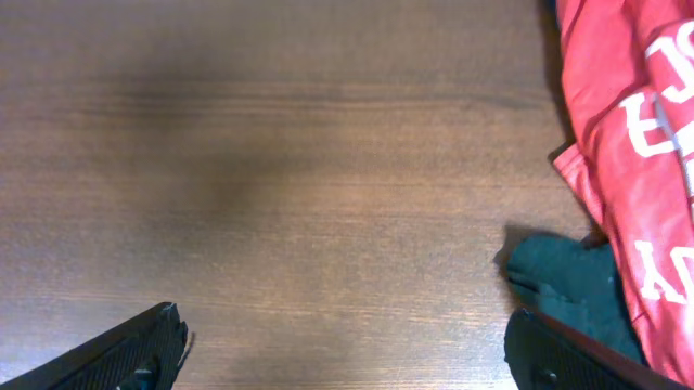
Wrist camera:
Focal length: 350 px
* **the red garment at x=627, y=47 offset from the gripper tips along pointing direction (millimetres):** 244
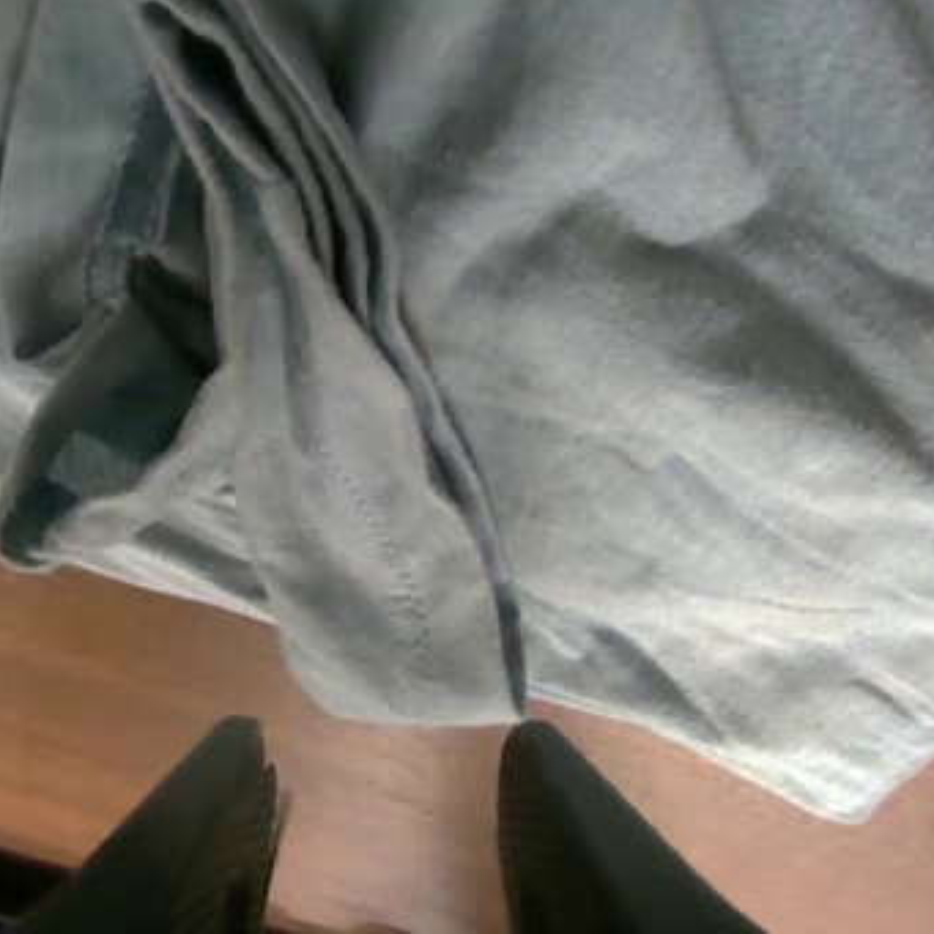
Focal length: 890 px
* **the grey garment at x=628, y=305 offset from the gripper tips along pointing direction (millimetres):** 50
